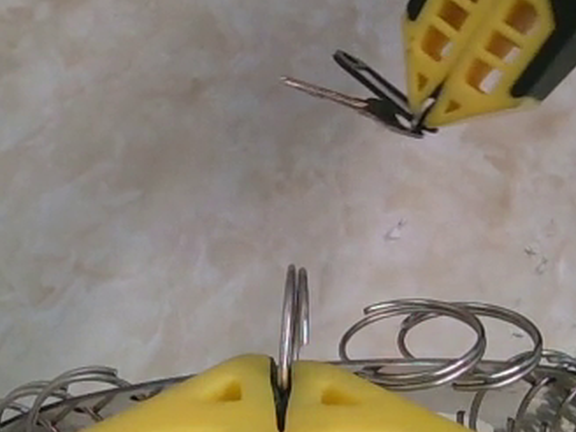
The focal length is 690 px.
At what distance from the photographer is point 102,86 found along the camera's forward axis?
426mm

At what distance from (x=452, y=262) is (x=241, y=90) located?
163mm

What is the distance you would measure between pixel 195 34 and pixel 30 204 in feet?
0.504

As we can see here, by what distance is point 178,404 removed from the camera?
7.9 centimetres

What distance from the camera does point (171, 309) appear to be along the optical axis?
0.354m

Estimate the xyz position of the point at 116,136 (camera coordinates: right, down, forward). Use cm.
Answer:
(-10.2, -4.8, 40.7)

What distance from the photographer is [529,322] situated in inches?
13.34

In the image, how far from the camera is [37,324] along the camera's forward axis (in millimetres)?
352

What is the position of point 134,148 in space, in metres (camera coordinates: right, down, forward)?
(-0.090, -0.040, 0.403)

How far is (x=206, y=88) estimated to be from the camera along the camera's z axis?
42.4cm

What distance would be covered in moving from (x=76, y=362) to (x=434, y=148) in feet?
0.739

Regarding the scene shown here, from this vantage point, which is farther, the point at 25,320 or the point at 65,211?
the point at 65,211

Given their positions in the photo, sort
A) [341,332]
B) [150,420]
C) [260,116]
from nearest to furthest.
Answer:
1. [150,420]
2. [341,332]
3. [260,116]

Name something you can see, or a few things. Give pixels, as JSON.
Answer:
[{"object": "keyring", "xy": [446, 336]}]

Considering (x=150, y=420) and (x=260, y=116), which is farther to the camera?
(x=260, y=116)

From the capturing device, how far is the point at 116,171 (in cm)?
39.5

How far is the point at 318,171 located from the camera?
0.393 meters

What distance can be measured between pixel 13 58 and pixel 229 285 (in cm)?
21.8
